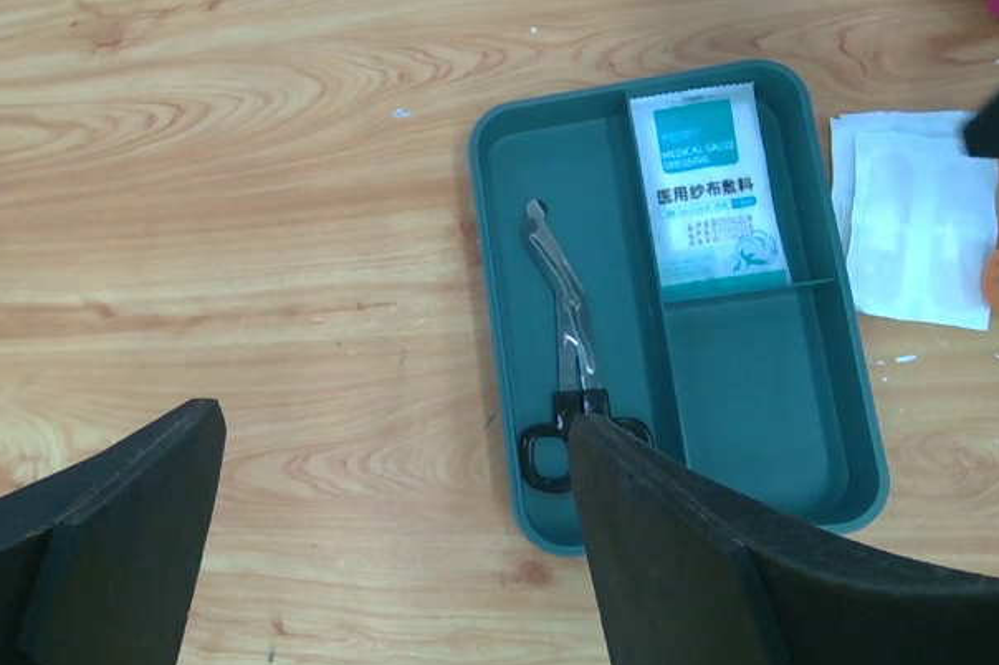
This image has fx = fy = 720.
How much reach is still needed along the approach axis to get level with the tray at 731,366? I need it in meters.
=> 0.127 m more.
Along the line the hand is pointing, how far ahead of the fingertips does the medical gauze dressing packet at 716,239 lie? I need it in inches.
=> 6.8 in more.
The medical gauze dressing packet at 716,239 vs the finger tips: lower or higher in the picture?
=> The medical gauze dressing packet at 716,239 is higher in the picture.
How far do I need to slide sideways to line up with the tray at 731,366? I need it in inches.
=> That's 6.2 in right.
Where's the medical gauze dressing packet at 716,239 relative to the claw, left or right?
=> Right, I think.
